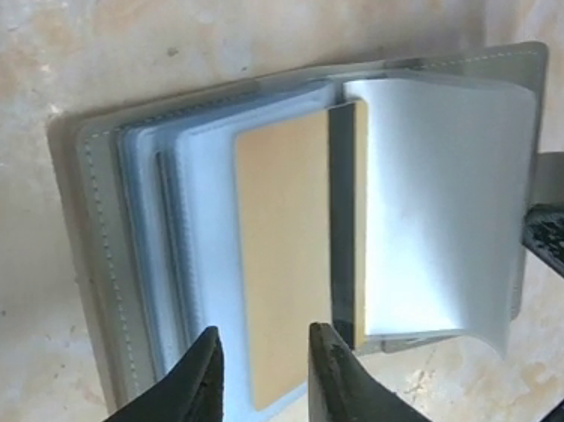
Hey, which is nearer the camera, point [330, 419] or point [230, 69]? point [330, 419]
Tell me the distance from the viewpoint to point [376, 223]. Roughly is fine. 21 cm
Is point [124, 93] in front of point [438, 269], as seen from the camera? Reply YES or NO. YES
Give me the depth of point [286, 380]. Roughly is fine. 20 cm
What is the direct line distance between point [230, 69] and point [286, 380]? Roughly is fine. 9 cm
